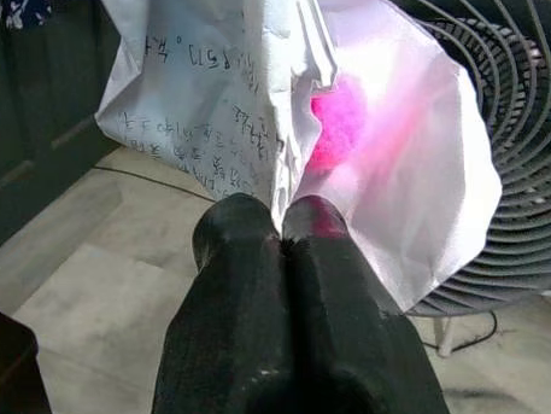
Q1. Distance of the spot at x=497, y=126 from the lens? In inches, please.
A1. Looks like 14.1 in.

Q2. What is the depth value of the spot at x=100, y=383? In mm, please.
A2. It's roughly 905 mm from the lens.

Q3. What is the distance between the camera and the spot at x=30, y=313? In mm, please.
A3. Estimated at 993 mm.

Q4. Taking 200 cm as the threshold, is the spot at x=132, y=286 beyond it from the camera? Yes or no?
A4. no

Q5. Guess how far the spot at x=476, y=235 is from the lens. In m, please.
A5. Somewhere near 0.111 m.

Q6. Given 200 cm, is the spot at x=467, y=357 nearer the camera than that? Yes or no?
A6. yes

